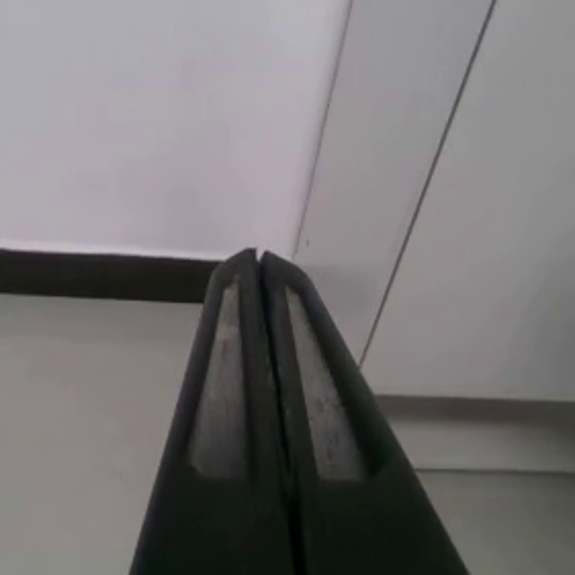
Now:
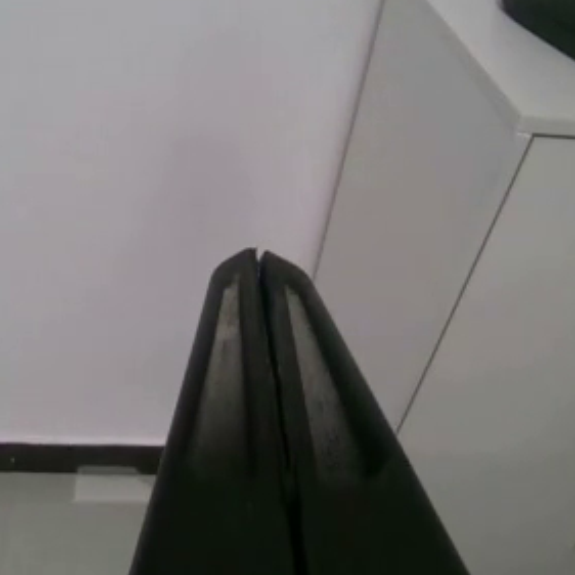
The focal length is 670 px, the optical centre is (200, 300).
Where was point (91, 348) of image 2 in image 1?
[85, 107]
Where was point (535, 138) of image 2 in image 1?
out of view
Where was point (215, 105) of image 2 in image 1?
out of view
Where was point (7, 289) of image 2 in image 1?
out of view
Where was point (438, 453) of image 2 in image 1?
[526, 57]
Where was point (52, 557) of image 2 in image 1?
[37, 373]
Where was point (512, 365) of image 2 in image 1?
out of view
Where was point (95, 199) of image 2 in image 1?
out of view
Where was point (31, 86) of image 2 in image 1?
out of view
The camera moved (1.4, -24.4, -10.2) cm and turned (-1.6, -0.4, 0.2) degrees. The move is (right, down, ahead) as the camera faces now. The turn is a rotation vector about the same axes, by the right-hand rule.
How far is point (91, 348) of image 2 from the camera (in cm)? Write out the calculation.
In image 1: (85, 107)
Lens distortion: small
Without the rotation = (85, 107) rotated by (1.6, 0.4, -0.2) degrees = (88, 87)
Parallax in y = 87 - 348 = -261 px
Pixels from centre = 87 - 300 = -213 px
Depth = (focal length * move down - pixels from centre * move ahead) / parallax = (670 * (-24.4) - (-213) * (-10.2)) / (-261) = (-16348 - 2172.6) / (-261) = -18520.6 / (-261) = 71.0 cm
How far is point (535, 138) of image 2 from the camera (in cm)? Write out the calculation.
In image 1: out of view, so can't triangulate
Depth by eye ≈ 28.5 cm
